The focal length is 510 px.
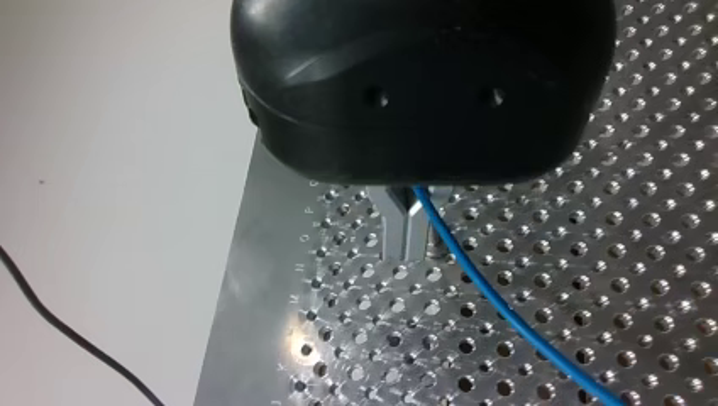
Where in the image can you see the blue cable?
(498, 308)

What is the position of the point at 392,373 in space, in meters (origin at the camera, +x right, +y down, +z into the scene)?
(0.016, 0.088, 0.285)

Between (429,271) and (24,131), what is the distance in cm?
34.3

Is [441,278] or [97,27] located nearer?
[441,278]

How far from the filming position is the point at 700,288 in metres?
0.28

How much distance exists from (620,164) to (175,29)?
36.1 cm

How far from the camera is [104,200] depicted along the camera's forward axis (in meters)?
0.37

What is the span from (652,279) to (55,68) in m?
0.47

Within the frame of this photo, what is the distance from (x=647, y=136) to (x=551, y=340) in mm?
142

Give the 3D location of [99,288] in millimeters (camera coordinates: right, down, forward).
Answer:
(-174, 49, 340)

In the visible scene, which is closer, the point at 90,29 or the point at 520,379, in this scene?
the point at 520,379

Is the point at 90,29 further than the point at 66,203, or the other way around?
the point at 90,29

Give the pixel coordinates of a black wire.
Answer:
(68, 334)

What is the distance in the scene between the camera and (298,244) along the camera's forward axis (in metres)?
0.33

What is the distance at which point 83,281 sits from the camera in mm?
345

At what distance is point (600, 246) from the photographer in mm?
291

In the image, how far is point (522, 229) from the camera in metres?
0.31

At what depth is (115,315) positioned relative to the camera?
330mm

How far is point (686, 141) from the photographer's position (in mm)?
309
